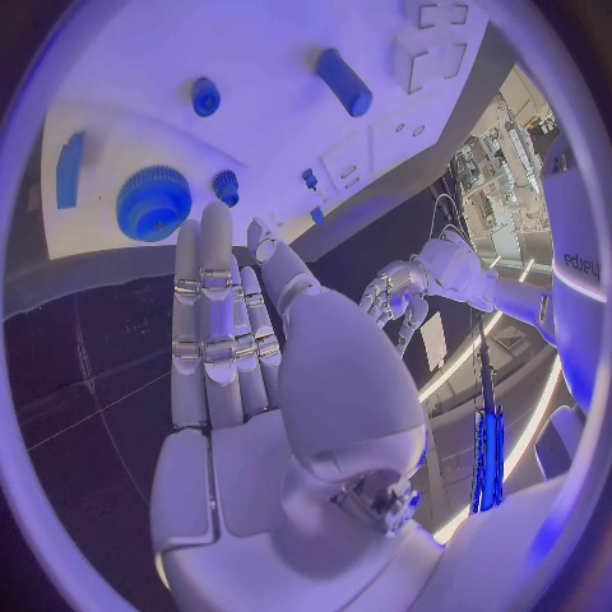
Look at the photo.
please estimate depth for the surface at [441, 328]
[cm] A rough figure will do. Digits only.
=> 106
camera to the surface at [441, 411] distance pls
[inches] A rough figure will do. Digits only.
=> 83
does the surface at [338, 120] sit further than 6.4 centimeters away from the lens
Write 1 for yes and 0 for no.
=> 1
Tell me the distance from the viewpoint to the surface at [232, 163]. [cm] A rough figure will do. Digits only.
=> 12
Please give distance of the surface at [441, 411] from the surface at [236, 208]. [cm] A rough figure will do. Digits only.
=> 349
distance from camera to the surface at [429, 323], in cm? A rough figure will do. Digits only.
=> 105
